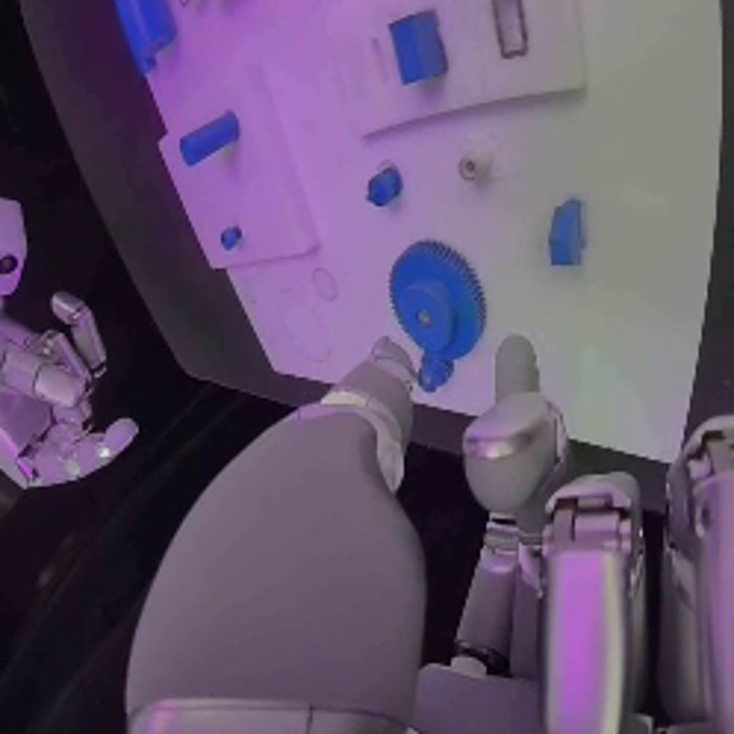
Input: i need the depth for the spot at pixel <340, 219>
(Unit: meters) Just the number.
Output: 0.258
Input: i need the depth for the spot at pixel <393, 210>
(Unit: meters) Just the number.
Output: 0.228
Input: i need the depth for the spot at pixel <467, 86>
(Unit: meters) Just the number.
Output: 0.156
Input: i need the depth for the spot at pixel <319, 30>
(Unit: meters) Just the number.
Output: 0.190
Input: i need the depth for the spot at pixel <691, 134>
(Unit: meters) Just the number.
Output: 0.112
